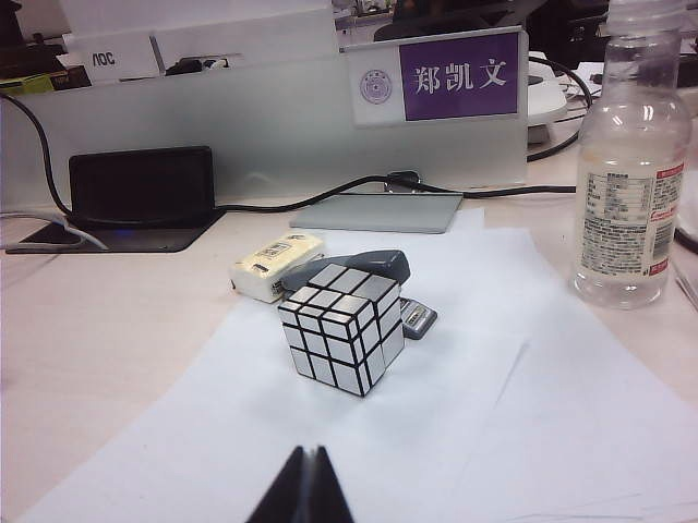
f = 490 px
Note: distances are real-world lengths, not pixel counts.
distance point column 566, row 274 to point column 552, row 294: 3.3 centimeters
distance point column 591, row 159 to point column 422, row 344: 16.8 centimeters
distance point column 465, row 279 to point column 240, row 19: 51.8 centimeters
